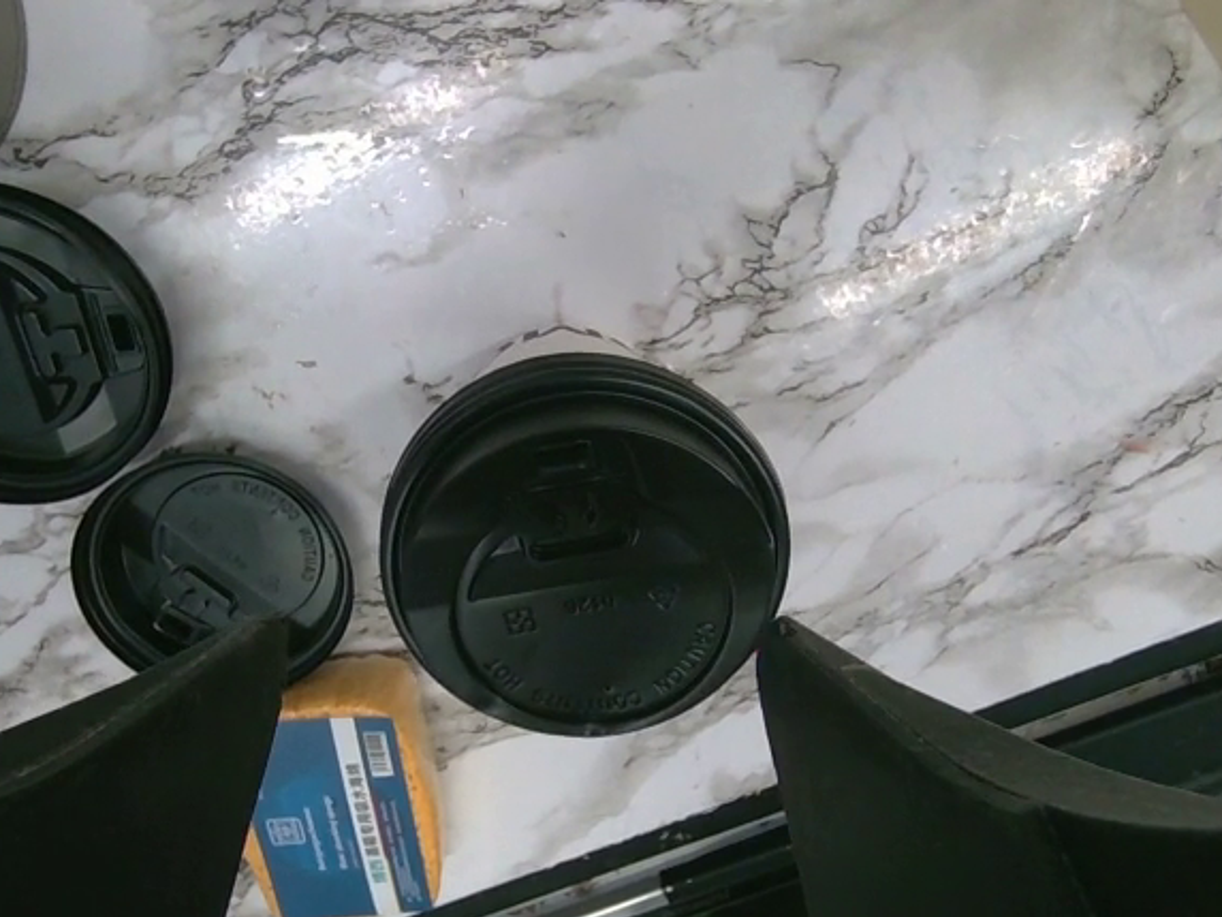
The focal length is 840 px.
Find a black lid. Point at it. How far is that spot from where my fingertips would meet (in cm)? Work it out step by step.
Where the fingertips would meet: at (518, 628), depth ≈ 14.9 cm
Black lid: at (20, 362), depth ≈ 24.8 cm
Forward = object depth - fingertip depth = 24.8 - 14.9 = 9.9 cm
Right of the fingertips ≈ -15.4 cm
Down from the fingertips ≈ -6.7 cm
Total distance = √(forward² + right² + down²) = √(9.9² + (-15.4)² + (-6.7)²) = 19.5 cm
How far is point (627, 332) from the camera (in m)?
0.272
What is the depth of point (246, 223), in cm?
25.3
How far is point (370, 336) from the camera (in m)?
0.270
